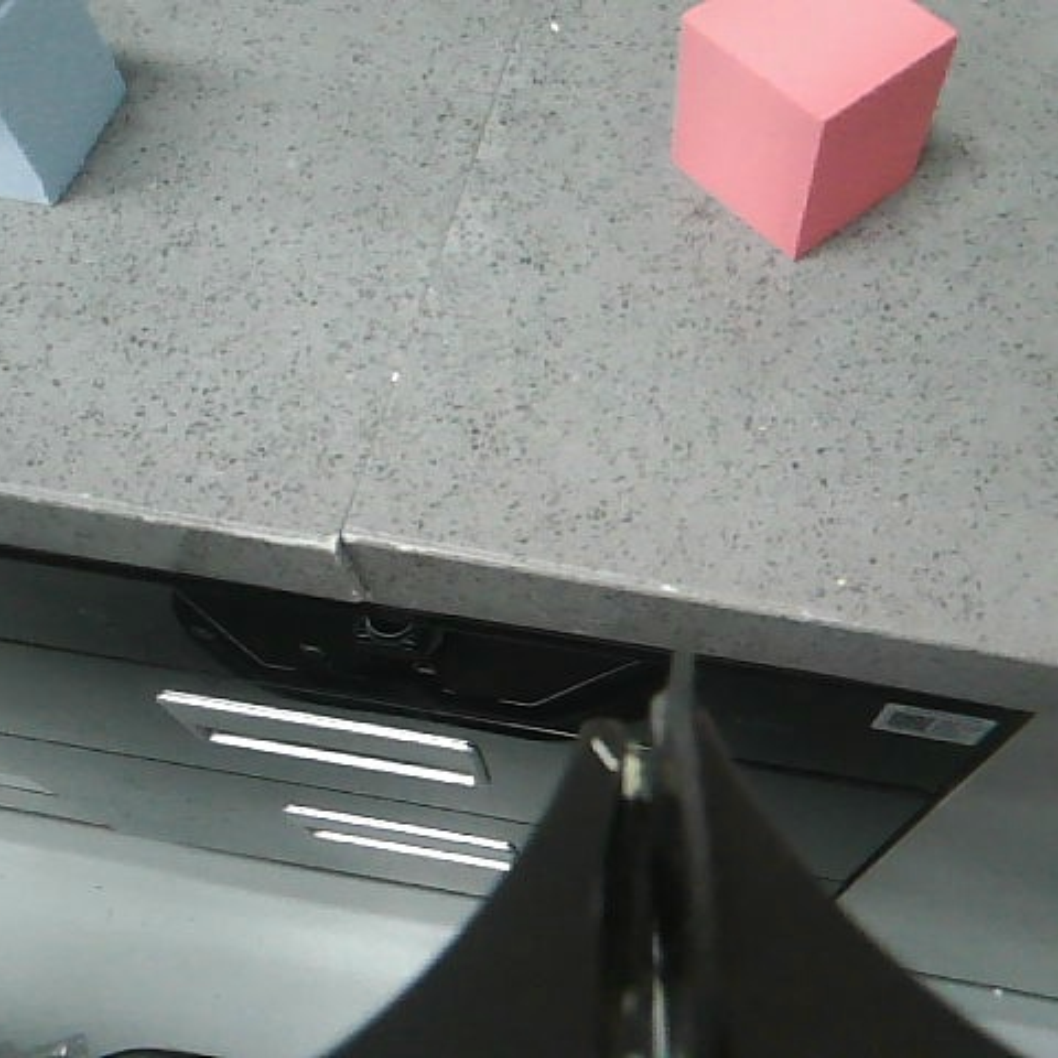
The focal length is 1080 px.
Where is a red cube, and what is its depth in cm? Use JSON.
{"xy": [807, 98], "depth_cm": 32.0}
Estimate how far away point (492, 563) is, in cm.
31.2
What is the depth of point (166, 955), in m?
1.063
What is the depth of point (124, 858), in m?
1.105
